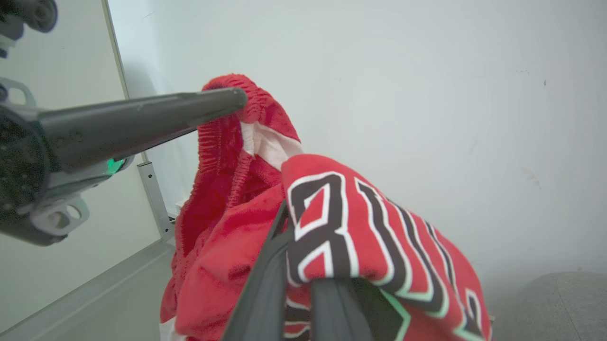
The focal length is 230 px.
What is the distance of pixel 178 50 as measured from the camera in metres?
0.751

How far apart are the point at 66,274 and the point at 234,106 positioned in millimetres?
782

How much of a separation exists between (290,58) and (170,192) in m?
0.638

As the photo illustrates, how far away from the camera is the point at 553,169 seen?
38.2 centimetres

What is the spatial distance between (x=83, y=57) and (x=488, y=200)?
95.9 centimetres

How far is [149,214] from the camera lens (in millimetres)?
798

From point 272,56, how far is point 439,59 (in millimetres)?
384

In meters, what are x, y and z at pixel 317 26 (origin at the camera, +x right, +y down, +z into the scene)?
(0.034, -0.362, 0.498)

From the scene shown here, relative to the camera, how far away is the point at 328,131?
1.897 feet

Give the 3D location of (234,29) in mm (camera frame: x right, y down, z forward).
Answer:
(-182, -437, 610)

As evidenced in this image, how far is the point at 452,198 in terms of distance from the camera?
1.606 ft

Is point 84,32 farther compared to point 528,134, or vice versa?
point 84,32

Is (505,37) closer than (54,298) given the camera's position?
Yes

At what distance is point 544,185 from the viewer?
39.6 cm

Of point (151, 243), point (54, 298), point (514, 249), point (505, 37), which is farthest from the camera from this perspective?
point (151, 243)

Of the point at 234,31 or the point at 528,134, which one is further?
the point at 234,31

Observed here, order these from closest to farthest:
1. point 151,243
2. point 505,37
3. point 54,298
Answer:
point 505,37, point 54,298, point 151,243

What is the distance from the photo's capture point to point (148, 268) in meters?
0.775

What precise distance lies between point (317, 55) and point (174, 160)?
0.593 m

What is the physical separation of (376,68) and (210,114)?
0.463 meters

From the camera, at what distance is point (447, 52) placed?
0.400m

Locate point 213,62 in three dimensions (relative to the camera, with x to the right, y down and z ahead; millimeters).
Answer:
(-269, -391, 692)

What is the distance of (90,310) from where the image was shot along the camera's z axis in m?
0.612
